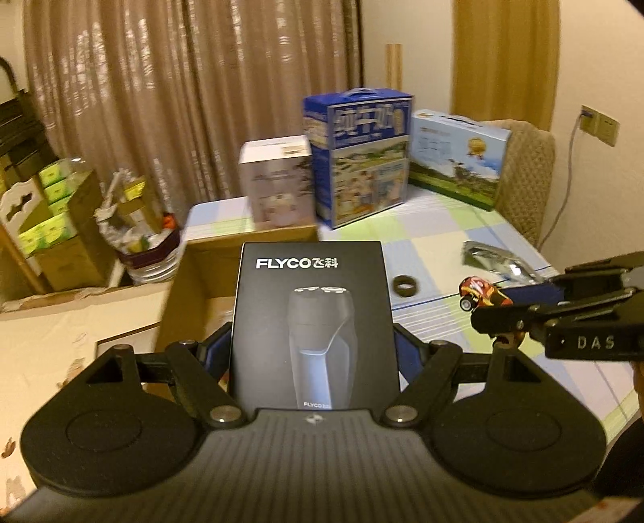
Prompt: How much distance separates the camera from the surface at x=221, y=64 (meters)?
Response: 1.241 m

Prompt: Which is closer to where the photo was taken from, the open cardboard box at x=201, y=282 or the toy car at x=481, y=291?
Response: the toy car

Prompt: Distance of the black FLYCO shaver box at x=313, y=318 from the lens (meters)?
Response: 0.139 m

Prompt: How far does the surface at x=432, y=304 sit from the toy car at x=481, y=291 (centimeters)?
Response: 31.9 cm

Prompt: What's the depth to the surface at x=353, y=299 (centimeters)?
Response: 14.4 cm

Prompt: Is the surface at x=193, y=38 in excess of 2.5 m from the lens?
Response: no

